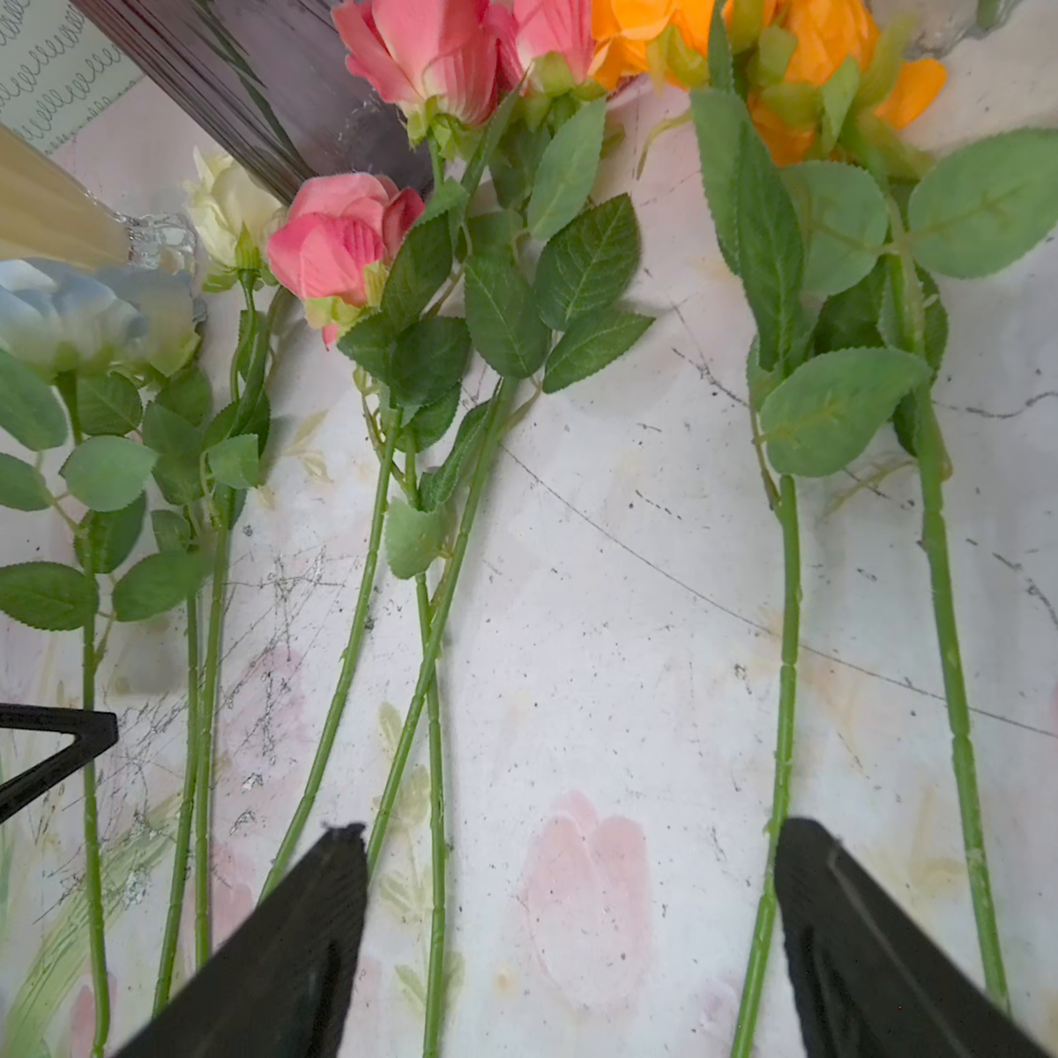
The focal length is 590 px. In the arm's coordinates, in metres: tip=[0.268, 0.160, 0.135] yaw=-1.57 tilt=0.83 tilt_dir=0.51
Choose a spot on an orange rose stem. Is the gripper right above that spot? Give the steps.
Orange rose stem: pixel (787, 482)
Where the gripper would land: (738, 760)
Offset right in the image ≈ 0.024 m
Offset up in the image ≈ 0.082 m
Image right, in the arm's axes = (cos(yaw), sin(yaw)) = (cos(-1.57), sin(-1.57)) = (0.001, -1.000)
Image up, in the arm's axes = (-sin(yaw), cos(yaw)) = (1.000, 0.001)
Move = offset right × image right + offset up × image up = 0.024 × (0.001, -1.000) + 0.082 × (1.000, 0.001) = (0.082, -0.024) m
New position = tip + move = (0.268, 0.160) + (0.082, -0.024) = (0.350, 0.136) m
Distance to move = √(0.082² + (-0.024)²) = 0.085 m
Lined up (within 0.02 m)? 0.085 ≥ 0.02, so no
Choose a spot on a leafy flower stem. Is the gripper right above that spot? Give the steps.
Leafy flower stem: pixel (388, 446)
Where the gripper would land: (738, 760)
Offset right in the image ≈ -0.145 m
Offset up in the image ≈ 0.119 m
Image right, in the arm's axes = (cos(yaw), sin(yaw)) = (cos(-1.57), sin(-1.57)) = (0.001, -1.000)
Image up, in the arm's axes = (-sin(yaw), cos(yaw)) = (1.000, 0.001)
Move = offset right × image right + offset up × image up = -0.145 × (0.001, -1.000) + 0.119 × (1.000, 0.001) = (0.119, 0.145) m
New position = tip + move = (0.268, 0.160) + (0.119, 0.145) = (0.387, 0.305) m
Distance to move = √(0.119² + 0.145²) = 0.188 m
Lined up (within 0.02 m)? 0.188 ≥ 0.02, so no
